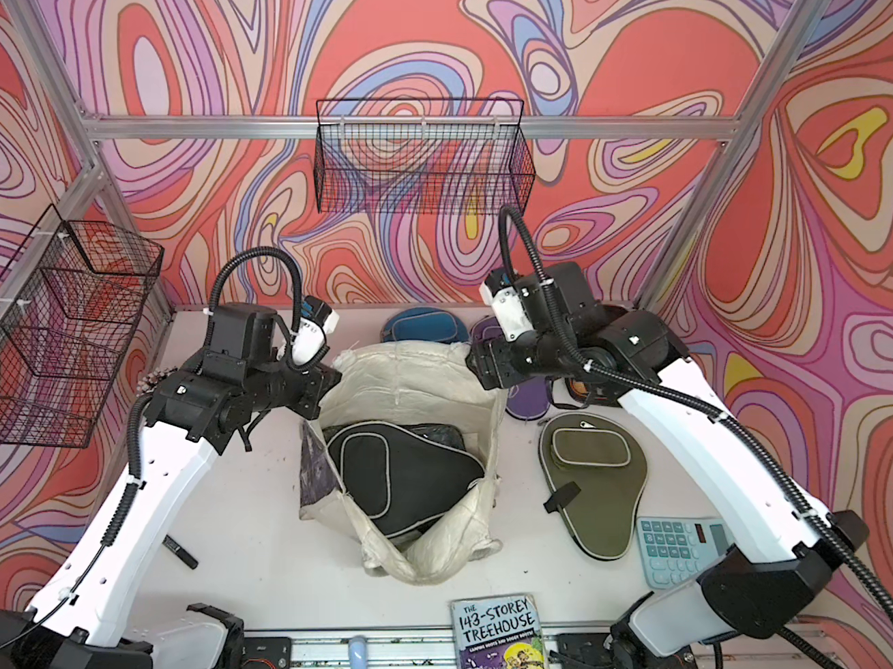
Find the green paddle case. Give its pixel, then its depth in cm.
(582, 447), 98.1 cm
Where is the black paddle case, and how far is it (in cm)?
(399, 479), 83.4 cm
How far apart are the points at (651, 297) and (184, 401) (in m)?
1.136
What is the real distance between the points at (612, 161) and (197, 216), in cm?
85.7
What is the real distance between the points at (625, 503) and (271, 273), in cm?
88.3
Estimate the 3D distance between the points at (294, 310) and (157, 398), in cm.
18.4
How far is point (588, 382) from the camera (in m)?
0.489
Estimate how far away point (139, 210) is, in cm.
103.9
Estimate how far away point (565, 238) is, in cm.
112.7
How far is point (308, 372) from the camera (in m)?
0.623
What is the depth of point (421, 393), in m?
0.852
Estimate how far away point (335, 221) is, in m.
1.081
